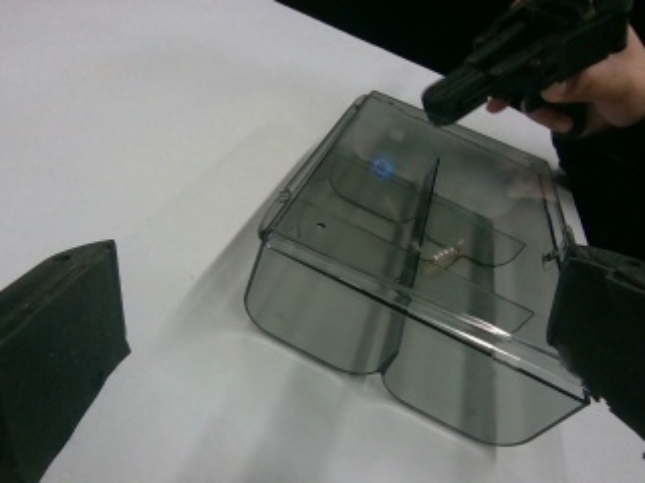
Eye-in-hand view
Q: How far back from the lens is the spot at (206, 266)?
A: 195 millimetres
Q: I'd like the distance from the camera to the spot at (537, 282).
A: 219 millimetres
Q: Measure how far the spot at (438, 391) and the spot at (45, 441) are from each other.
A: 135 millimetres
